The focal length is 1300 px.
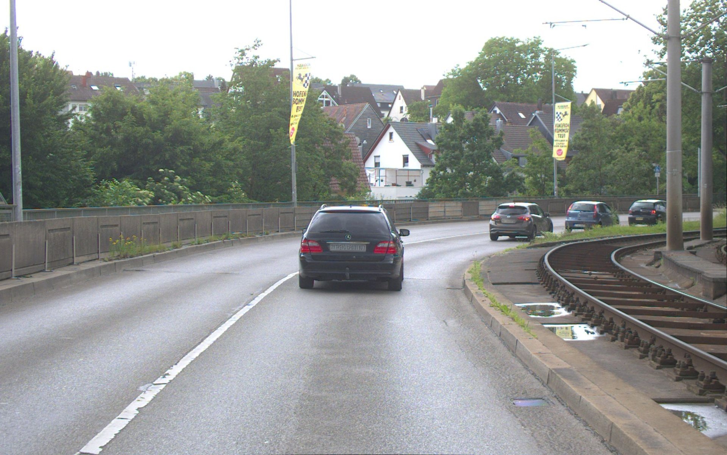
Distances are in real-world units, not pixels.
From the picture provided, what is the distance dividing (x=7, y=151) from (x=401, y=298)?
99.5 feet

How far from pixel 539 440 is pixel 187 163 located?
47012mm

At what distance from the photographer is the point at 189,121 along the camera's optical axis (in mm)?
55223

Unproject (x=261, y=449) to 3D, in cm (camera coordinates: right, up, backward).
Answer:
(-62, -141, -813)

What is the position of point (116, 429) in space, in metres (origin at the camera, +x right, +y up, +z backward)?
(-1.65, -1.38, -8.73)

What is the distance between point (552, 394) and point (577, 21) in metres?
23.2

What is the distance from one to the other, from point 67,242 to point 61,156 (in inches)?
1048

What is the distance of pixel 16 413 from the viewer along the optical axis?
372 inches

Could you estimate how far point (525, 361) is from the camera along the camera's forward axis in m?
12.8

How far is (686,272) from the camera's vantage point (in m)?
26.6

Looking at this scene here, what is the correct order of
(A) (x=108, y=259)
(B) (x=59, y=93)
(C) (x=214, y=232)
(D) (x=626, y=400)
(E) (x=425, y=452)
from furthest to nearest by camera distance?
(B) (x=59, y=93)
(C) (x=214, y=232)
(A) (x=108, y=259)
(D) (x=626, y=400)
(E) (x=425, y=452)

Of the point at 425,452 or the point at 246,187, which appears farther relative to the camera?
the point at 246,187

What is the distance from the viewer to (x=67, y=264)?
76.2 feet

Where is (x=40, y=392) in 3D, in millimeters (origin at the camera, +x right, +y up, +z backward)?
(-2554, -1337, -10336)

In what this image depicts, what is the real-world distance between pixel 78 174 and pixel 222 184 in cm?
971

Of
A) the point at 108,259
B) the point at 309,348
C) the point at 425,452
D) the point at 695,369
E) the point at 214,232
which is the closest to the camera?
the point at 425,452

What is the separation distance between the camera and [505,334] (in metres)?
15.2

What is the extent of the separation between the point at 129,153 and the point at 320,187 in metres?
10.9

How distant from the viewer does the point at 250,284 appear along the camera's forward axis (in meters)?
24.0

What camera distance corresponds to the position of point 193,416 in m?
9.32

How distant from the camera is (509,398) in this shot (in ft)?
34.3

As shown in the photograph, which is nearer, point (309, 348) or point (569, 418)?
point (569, 418)

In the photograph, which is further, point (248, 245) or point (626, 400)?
point (248, 245)
